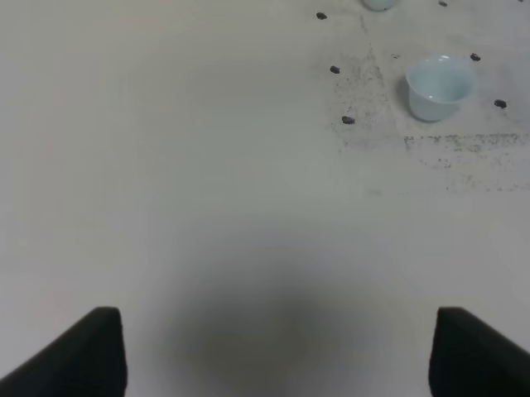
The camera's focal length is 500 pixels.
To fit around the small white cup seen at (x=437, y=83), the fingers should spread 5 centimeters.
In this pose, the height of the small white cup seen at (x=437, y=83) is 4 centimeters.
